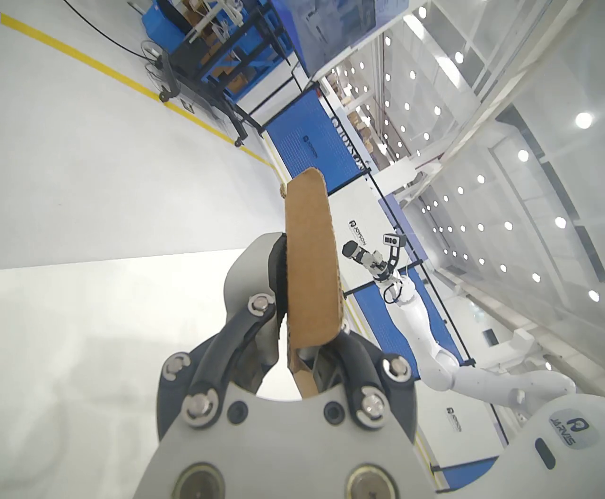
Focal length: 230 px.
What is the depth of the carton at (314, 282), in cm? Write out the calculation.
Real span ≈ 2.2 cm
Endpoints: (288, 283), (340, 282)
Apparent span = √((340 - 288)² + (283 - 282)²) = 52 px
Distance from the camera = focal length · real span / apparent span = 230 · 2.2 / 52 = 9.7 cm
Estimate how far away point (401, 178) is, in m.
5.015
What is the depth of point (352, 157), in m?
3.215
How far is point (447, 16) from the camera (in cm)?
326.4
